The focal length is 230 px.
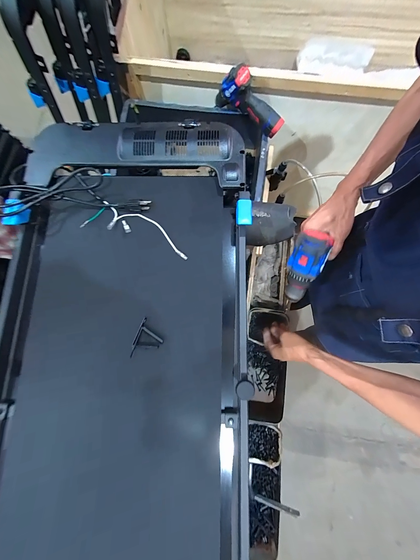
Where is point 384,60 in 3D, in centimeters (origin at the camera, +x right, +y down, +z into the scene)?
(81.0, -102.1, 104.8)

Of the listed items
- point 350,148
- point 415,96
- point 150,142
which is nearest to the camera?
point 415,96

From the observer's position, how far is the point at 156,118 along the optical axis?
75.5 cm

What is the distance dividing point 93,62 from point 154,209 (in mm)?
479

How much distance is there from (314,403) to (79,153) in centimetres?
152.3

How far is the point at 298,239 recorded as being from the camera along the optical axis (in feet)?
1.272

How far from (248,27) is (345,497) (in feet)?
7.481

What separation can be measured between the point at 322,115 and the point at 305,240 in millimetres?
671

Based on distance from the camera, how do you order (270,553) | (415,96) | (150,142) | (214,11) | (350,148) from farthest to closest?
(214,11) → (350,148) → (270,553) → (150,142) → (415,96)

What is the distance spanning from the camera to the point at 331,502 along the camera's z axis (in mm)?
1093

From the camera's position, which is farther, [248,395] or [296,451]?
[296,451]

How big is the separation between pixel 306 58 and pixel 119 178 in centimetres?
116.5

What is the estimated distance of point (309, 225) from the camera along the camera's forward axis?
16.85 inches

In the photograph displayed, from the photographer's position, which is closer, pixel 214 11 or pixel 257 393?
pixel 257 393

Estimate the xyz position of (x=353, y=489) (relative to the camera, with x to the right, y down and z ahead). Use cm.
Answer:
(71.3, 104.0, 111.9)

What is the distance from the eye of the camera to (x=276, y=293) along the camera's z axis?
793 mm

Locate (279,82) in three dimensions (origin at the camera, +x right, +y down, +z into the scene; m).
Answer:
(0.197, -0.562, 0.643)

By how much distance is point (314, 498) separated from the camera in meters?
1.105

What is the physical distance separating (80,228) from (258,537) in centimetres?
89.3

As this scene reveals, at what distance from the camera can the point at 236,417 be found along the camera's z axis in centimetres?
41.3

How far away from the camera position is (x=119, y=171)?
1.663ft

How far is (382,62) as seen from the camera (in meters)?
1.056
